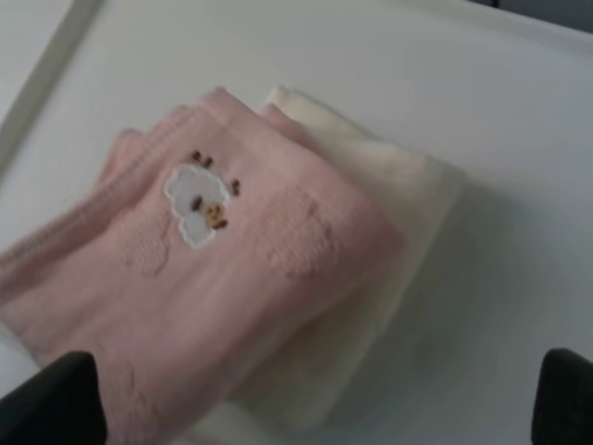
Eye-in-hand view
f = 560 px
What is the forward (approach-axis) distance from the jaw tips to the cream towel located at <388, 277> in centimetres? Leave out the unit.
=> 13.2
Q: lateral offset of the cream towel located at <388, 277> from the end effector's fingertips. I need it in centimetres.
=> right by 3.9
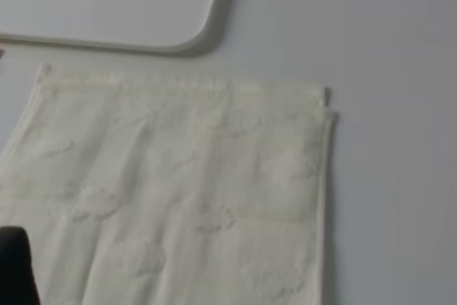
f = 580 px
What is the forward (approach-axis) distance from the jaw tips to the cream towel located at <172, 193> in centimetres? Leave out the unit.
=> 25.2
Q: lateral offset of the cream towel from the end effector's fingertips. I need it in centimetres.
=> left by 5.0
